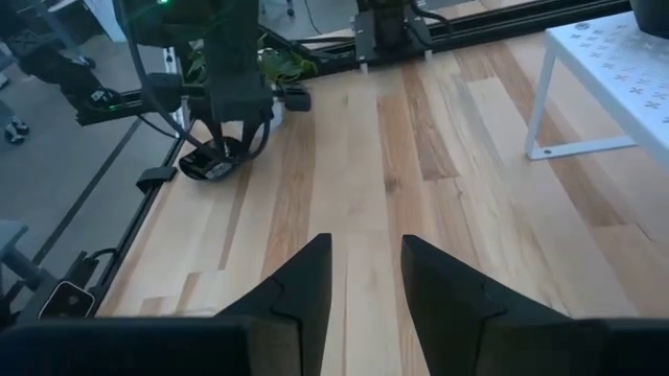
Question: Can you tell how far the spot at pixel <167, 276> is from the camera?
Answer: 37.4 cm.

Question: Between the spot at pixel <640, 282> and the spot at pixel <209, 259>, how much farther out is the latter?
Answer: 11.6 cm.

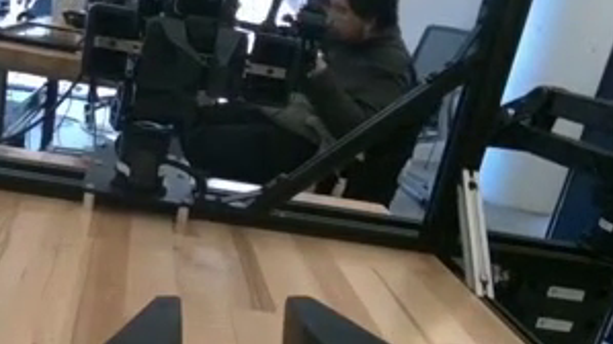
Question: Can you tell how far the spot at pixel <56, 340> is from the camera?
Answer: 43.7 cm.

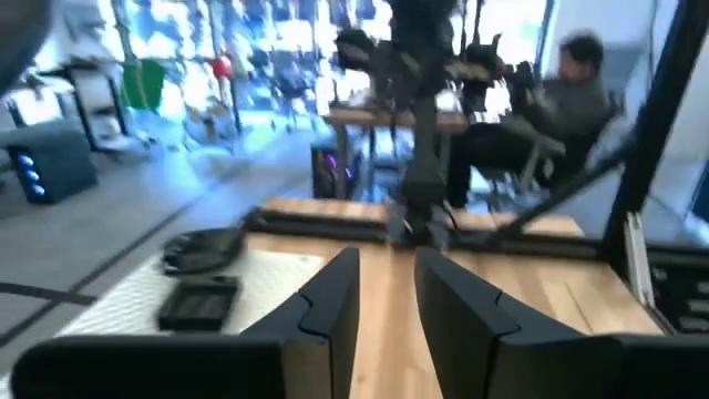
Question: Can you tell how far the spot at pixel <675, 213> is from the camera?
Answer: 262.3 cm.

